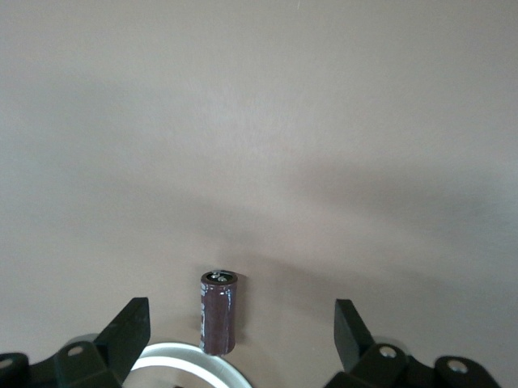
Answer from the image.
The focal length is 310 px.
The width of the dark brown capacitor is 0.029 metres.
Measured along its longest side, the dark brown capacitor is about 0.066 metres.
